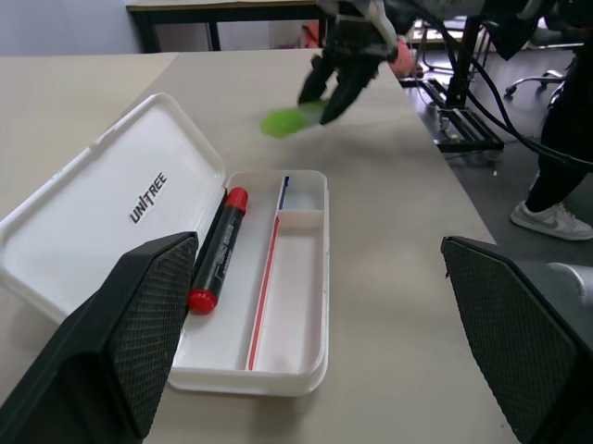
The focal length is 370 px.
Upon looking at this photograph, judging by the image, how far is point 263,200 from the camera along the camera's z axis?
293 mm

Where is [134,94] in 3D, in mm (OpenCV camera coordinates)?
(-221, -180, 505)

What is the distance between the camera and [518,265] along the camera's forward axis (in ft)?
0.24

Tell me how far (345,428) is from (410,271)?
4.16 inches

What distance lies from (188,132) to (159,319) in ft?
0.72

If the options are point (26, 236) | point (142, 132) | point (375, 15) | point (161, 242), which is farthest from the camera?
point (375, 15)

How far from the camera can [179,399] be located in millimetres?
167

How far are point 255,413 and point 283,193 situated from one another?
16.6cm

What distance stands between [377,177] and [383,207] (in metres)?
0.05

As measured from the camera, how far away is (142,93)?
0.51 meters

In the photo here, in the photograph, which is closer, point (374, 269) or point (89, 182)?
point (89, 182)

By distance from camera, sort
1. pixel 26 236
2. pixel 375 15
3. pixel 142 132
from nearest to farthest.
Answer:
pixel 26 236 → pixel 142 132 → pixel 375 15

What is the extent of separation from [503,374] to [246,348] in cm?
13.9

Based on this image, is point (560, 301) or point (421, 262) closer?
point (560, 301)

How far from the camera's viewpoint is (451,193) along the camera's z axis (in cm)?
29.6

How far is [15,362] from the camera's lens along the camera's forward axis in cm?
18.3

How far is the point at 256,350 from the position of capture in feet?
0.61

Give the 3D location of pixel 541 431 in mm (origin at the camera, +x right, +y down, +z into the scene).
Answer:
(44, 37, 63)

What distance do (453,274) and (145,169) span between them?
0.594 ft

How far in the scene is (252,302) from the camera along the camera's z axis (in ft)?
0.70

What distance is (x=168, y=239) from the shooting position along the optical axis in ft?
0.30

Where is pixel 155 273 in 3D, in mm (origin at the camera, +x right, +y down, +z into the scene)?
(-28, 10, 74)

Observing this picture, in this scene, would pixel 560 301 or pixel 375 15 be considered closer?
pixel 560 301
